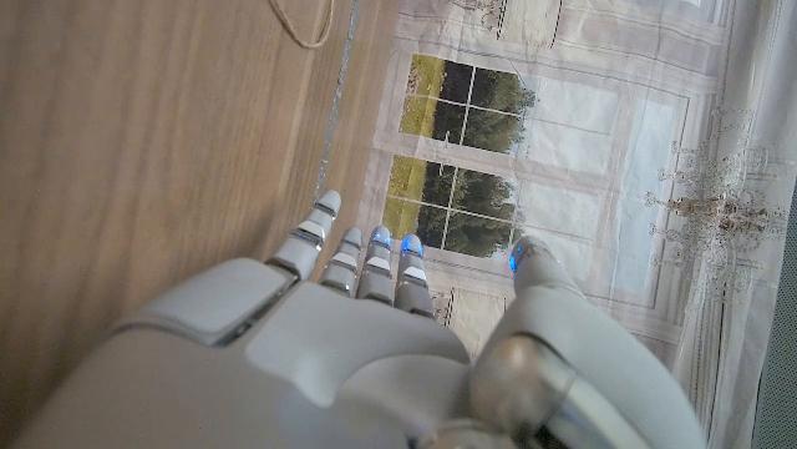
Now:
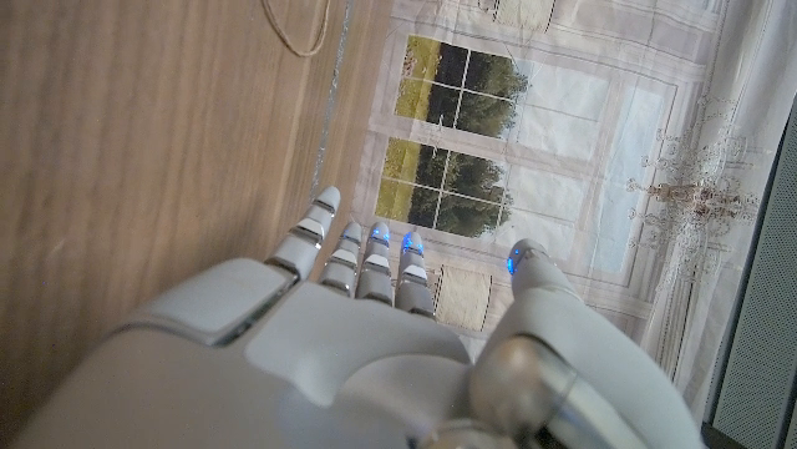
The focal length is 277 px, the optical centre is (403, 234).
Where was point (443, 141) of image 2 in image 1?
[450, 158]
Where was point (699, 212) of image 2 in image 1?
[723, 227]
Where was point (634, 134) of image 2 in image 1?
[648, 146]
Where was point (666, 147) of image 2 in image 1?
[683, 160]
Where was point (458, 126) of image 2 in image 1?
[465, 142]
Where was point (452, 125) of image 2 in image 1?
[459, 141]
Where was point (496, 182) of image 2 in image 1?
[506, 199]
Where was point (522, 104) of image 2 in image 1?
[530, 118]
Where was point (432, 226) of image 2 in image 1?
[441, 246]
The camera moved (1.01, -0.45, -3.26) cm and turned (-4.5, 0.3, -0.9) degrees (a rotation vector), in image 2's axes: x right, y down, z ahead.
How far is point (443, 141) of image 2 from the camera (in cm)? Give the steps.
Match in image 1: (450, 158)
Lens distortion: small
With the camera's turn undone = (450, 158) rotated by (4.5, -0.3, 0.9) degrees = (451, 135)
Shift in x = 451 - 443 = 8 px, too small to triangulate
Depth ≈ 56.5 cm
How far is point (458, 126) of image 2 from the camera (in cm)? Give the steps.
Match in image 1: (465, 142)
Lens distortion: small, but non-square pixels can throw off triangulation
Depth ≈ 56.3 cm
